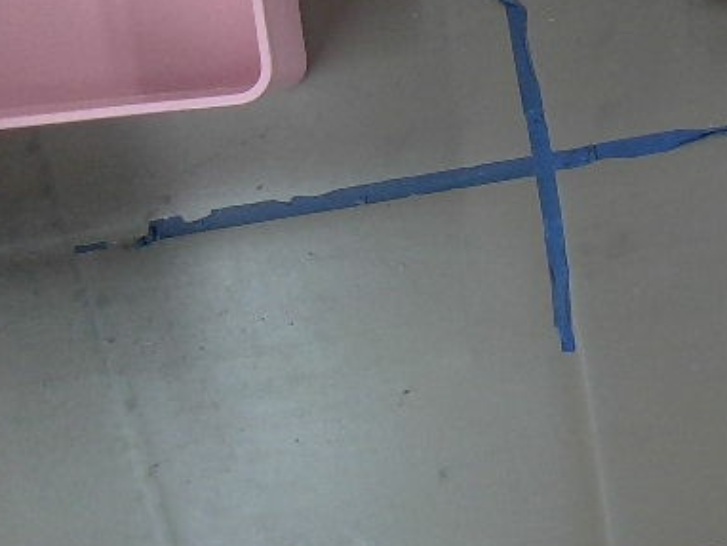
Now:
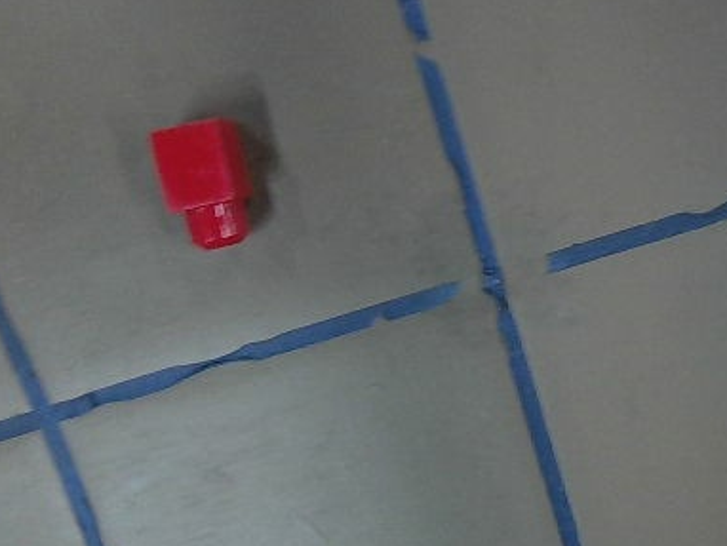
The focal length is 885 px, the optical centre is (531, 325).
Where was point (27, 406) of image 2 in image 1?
[528, 150]
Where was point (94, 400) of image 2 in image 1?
[594, 153]
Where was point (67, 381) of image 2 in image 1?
[572, 131]
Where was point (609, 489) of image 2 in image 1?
out of view
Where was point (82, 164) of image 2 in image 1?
out of view
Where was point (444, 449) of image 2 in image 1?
out of view
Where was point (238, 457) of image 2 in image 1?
[718, 229]
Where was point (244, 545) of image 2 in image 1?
[703, 318]
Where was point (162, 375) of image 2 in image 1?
[666, 137]
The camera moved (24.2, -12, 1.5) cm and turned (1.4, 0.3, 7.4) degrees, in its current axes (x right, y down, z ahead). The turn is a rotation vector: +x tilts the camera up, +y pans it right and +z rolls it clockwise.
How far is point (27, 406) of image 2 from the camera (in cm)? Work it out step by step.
In image 1: (528, 150)
Lens distortion: small
Without the rotation = (528, 150) rotated by (-1.4, -0.3, -7.4) degrees = (502, 174)
Shift in x = 502 - 27 = 475 px
Pixels from centre = 502 - 531 = -29 px
Depth = (focal length · move right - pixels from centre · move ahead) / shift = (885 · 24.2 - (-29) · 1.5) / 475 = (21417 - (-43.5)) / 475 = 21460.5 / 475 = 45.2 cm
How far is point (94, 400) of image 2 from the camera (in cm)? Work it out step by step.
In image 1: (594, 153)
Lens distortion: small
Without the rotation = (594, 153) rotated by (-1.4, -0.3, -7.4) degrees = (568, 169)
Shift in x = 568 - 94 = 474 px
Pixels from centre = 568 - 531 = 37 px
Depth = (focal length · move right - pixels from centre · move ahead) / shift = (885 · 24.2 - 37 · 1.5) / 474 = (21417 - 55.5) / 474 = 21361.5 / 474 = 45.1 cm
